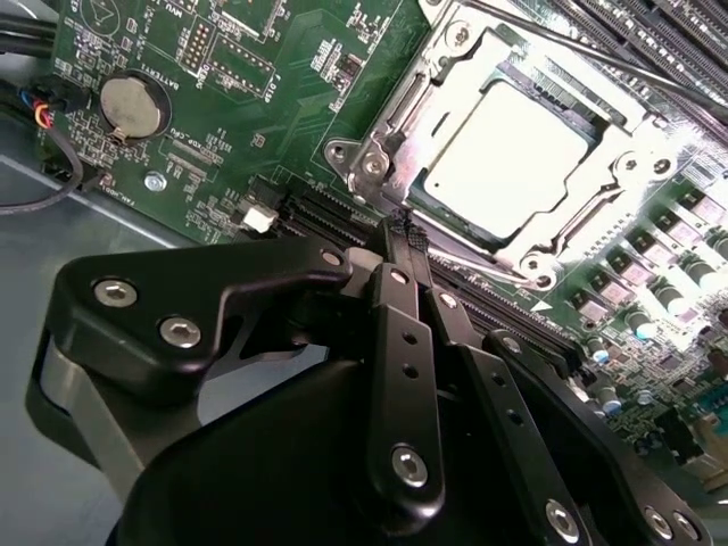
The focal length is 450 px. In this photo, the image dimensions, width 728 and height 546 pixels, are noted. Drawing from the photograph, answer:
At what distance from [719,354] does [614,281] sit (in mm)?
66

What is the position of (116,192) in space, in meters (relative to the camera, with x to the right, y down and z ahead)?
(-0.094, -0.030, 0.171)

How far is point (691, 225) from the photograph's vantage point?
6.15 inches

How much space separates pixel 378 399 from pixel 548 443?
4.9cm

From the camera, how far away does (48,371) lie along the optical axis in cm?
7.3

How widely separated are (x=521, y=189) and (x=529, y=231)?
0.02 m

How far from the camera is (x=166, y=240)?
17.4cm

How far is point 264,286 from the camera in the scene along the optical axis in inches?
3.63

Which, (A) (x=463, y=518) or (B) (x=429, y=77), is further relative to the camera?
(B) (x=429, y=77)

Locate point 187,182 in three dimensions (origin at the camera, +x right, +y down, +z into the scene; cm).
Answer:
(-6.5, -3.3, 16.6)

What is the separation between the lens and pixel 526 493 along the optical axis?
6.7 cm

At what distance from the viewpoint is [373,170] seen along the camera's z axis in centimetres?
15.2

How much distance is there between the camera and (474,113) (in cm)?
13.8

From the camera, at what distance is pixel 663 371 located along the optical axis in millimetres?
198

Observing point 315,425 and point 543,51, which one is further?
point 543,51

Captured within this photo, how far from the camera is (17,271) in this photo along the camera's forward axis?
147 mm

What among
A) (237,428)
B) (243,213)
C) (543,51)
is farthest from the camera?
(243,213)

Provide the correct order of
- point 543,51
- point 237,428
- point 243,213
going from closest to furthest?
point 237,428, point 543,51, point 243,213

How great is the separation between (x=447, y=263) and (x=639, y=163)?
0.07m

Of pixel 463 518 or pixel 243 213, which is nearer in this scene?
pixel 463 518

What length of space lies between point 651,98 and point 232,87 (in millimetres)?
133

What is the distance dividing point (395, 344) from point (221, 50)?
112mm

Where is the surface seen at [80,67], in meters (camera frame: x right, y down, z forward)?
(-0.094, -0.067, 0.148)
